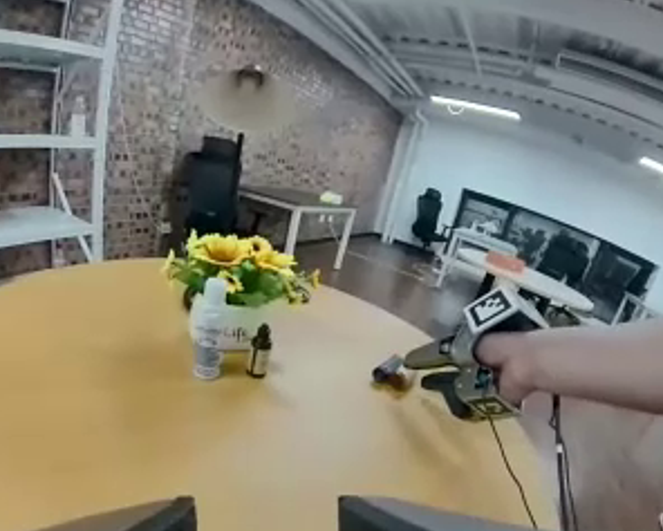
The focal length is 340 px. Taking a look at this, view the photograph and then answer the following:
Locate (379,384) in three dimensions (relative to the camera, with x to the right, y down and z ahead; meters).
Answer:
(0.083, 0.191, 0.534)

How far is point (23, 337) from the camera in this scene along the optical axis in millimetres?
373

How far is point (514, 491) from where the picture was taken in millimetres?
367

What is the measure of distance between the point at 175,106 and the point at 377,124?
3659 mm

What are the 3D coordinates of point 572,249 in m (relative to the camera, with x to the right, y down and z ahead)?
(3.402, -0.316, 4.476)

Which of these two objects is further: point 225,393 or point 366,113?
point 366,113

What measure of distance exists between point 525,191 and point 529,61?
95.07 inches

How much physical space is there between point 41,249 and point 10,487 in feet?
7.020

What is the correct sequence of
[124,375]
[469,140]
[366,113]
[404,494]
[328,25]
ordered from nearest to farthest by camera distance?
[404,494] < [124,375] < [328,25] < [366,113] < [469,140]

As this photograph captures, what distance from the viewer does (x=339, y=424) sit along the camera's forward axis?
1.361 feet

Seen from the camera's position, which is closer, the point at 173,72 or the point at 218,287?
the point at 218,287

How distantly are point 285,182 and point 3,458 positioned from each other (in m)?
3.770

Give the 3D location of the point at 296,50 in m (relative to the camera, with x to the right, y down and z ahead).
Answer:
(-0.284, -2.212, 3.265)

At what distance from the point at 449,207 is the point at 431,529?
244.71 inches

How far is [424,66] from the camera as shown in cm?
424.1

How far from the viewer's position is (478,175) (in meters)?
5.597

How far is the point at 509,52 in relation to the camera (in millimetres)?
3500

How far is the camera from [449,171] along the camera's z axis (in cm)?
578.4

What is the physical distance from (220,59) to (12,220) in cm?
203.6

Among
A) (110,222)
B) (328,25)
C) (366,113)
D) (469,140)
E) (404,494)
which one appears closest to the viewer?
(404,494)

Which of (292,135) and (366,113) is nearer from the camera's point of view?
(292,135)

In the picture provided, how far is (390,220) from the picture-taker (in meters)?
6.237

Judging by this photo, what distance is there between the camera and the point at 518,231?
5.415 meters
